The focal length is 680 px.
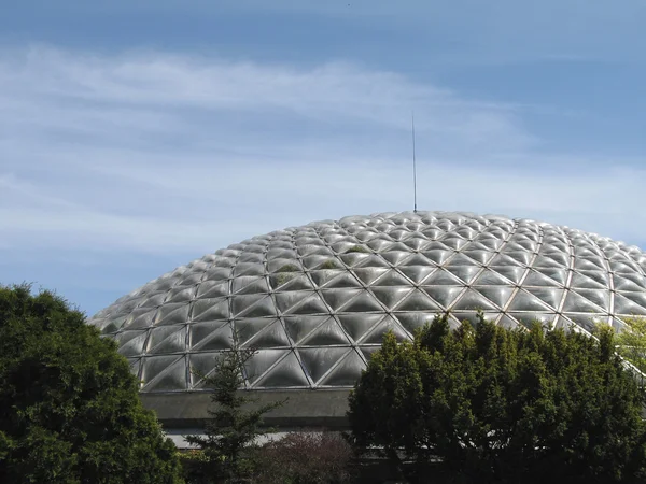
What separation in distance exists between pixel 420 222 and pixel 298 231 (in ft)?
23.5

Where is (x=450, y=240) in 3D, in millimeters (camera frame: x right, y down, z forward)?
(6564, -83, 35188)

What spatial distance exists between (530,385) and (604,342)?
3.90 metres

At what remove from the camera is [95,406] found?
1647 cm

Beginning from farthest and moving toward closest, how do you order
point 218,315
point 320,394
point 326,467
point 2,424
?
point 218,315
point 320,394
point 326,467
point 2,424

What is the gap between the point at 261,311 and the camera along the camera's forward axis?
1152 inches

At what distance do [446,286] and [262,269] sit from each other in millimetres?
9166

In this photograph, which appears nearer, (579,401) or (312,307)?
(579,401)

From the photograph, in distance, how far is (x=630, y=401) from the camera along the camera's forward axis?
19.1 meters

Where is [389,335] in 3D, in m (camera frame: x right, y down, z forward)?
(2.16, 3.03, 22.27)

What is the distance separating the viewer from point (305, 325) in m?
27.6

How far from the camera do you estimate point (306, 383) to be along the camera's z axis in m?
25.0

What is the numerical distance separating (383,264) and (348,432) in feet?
35.7

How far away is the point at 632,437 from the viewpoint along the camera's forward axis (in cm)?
1850

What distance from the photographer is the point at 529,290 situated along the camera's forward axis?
30.3 metres

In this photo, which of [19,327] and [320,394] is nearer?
[19,327]

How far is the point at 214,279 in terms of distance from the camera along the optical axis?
34031 mm

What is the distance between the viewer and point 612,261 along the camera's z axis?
1442 inches

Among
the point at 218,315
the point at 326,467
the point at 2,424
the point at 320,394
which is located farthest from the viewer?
the point at 218,315

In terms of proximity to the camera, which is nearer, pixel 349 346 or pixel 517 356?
pixel 517 356

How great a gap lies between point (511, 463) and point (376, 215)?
87.1ft

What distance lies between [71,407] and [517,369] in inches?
469

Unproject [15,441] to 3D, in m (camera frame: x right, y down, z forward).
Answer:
(-7.04, 4.57, 15.66)
